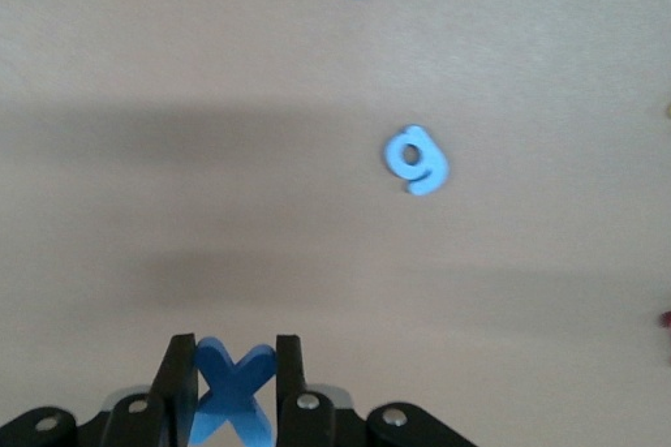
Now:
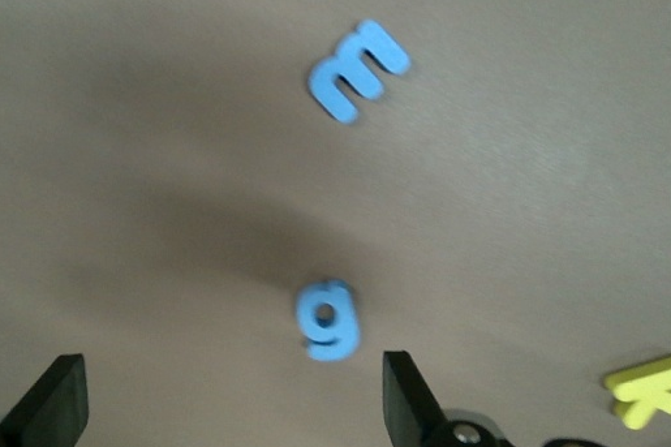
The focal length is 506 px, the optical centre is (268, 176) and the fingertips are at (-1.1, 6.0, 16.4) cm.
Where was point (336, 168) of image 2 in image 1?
[370, 35]
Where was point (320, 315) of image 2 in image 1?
[407, 157]
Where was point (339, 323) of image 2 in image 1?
[425, 157]
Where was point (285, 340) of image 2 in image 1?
[388, 190]
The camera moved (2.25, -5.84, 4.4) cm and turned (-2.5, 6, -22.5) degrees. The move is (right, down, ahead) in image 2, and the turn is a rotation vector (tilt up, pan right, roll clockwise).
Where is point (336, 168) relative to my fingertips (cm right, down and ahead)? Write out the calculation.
Match in image 1: (370, 35)
Lens distortion: small
Without the rotation = (370, 35) rotated by (2.5, -6, 22.5) degrees = (368, 54)
Shift in y = 54 - 168 = -114 px
Pixels from centre = 54 - 176 = -122 px
Depth = (focal length * move down - pixels from centre * move ahead) / shift = (506 * (-5.84) - (-122) * 4.4) / (-114) = (-2955.04 - (-536.8)) / (-114) = -2418.24 / (-114) = 21.2 cm
Right of the camera = (x - centre x) * depth / focal length = (336 - 268) * 21.2 / 506 = 2.8 cm
Down from the camera = (y - centre y) * depth / focal length = (168 - 176) * 21.2 / 506 = -0.3 cm
Offset = (right, down, depth) - fingertips = (2.8, -0.3, 21.2) - (-1.1, 6.0, 16.4) = (3.9, -6.3, 4.8) cm
If I closed now, would that point be between the fingertips? no
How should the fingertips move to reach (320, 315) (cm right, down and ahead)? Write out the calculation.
Match in image 1: (407, 157)
Lens distortion: small
Without the rotation = (407, 157) rotated by (2.5, -6, 22.5) degrees = (354, 179)
Shift in y = 179 - 315 = -136 px
Pixels from centre = 179 - 176 = 3 px
Depth = (focal length * move down - pixels from centre * move ahead) / shift = (506 * (-5.84) - 3 * 4.4) / (-136) = (-2955.04 - 13.2) / (-136) = -2968.24 / (-136) = 21.8 cm
Right of the camera = (x - centre x) * depth / focal length = (320 - 268) * 21.8 / 506 = 2.2 cm
Down from the camera = (y - centre y) * depth / focal length = (315 - 176) * 21.8 / 506 = 6.0 cm
Offset = (right, down, depth) - fingertips = (2.2, 6.0, 21.8) - (-1.1, 6.0, 16.4) = (3.3, 0.0, 5.4) cm
If I closed now, would that point be between the fingertips? no
